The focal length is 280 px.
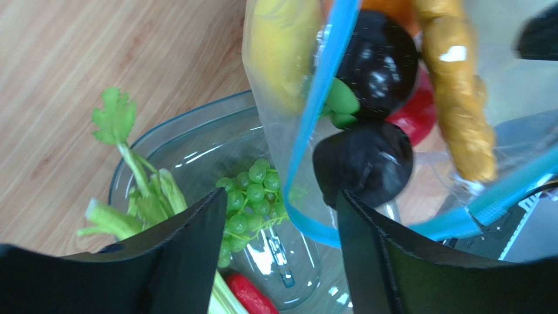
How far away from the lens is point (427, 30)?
0.442 feet

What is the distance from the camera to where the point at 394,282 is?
69 mm

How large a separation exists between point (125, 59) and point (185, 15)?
0.245 feet

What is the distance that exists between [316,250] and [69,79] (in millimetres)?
330

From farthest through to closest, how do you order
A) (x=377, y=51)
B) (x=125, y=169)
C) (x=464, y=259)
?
1. (x=125, y=169)
2. (x=377, y=51)
3. (x=464, y=259)

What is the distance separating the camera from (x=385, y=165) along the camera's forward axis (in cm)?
15.1

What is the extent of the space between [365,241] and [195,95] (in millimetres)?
259

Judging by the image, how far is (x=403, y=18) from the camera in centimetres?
15.8

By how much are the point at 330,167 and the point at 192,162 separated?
190 millimetres

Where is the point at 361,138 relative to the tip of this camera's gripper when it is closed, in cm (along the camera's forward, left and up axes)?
(0.7, -4.4, 3.1)

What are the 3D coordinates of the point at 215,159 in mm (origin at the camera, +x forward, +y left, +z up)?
(314, 75, 0)

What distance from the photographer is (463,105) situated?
13.1cm

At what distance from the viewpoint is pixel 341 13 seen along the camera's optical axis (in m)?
0.11

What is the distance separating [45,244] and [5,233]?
3.4cm

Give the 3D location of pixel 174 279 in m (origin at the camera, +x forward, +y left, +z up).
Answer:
(0.074, 0.029, -0.032)

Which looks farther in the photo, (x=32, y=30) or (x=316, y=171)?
(x=32, y=30)

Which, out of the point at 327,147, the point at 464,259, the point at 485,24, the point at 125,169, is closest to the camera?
the point at 464,259

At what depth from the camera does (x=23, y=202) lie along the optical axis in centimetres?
26.8

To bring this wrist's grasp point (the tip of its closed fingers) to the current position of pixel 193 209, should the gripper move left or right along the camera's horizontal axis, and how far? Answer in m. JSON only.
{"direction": "left", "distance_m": 0.034}

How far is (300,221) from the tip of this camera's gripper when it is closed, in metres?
0.02

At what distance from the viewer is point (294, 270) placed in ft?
1.19

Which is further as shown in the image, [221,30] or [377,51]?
[221,30]

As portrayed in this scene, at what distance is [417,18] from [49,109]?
31.5 centimetres

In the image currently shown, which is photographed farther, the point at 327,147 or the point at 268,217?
the point at 268,217

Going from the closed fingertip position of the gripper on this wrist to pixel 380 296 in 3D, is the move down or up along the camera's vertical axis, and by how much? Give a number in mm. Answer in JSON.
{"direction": "down", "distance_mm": 19}

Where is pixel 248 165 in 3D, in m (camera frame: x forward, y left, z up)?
(0.325, 0.040, -0.006)

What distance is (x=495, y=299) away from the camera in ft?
0.14
